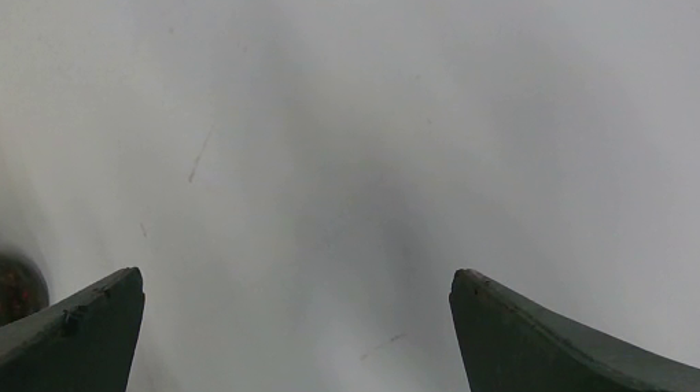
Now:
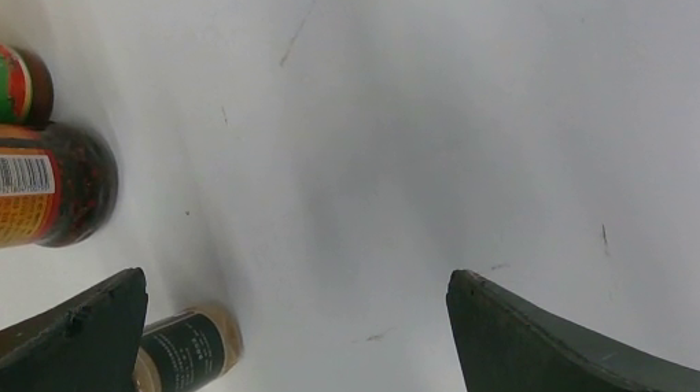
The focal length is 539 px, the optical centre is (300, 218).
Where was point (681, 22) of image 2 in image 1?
[503, 116]
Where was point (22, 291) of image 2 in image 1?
out of view
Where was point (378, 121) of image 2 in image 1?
[276, 221]
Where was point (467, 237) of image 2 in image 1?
[365, 314]
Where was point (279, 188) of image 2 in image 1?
[197, 290]
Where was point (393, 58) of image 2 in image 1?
[283, 166]
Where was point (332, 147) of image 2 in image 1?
[240, 248]
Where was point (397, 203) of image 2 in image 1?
[301, 291]
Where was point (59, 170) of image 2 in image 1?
out of view
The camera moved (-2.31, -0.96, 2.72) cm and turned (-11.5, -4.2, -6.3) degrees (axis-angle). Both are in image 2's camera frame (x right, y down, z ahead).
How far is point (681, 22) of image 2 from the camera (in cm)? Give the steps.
In image 1: (503, 116)
Lens distortion: small
Without the rotation = (503, 116) rotated by (11.5, 4.2, 6.3) degrees = (580, 21)
Parallax in x = 580 − 681 = -101 px
Pixels from centre = 580 − 300 = 280 px
Depth = (focal length × move right − pixels from centre × move ahead) / parallax = (539 × (-2.31) − 280 × 2.72) / (-101) = (-1245.09 − 761.6) / (-101) = -2006.69 / (-101) = 19.9 cm
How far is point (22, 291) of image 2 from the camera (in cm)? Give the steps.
In image 1: out of view, so can't triangulate
Depth by eye ≈ 31.9 cm
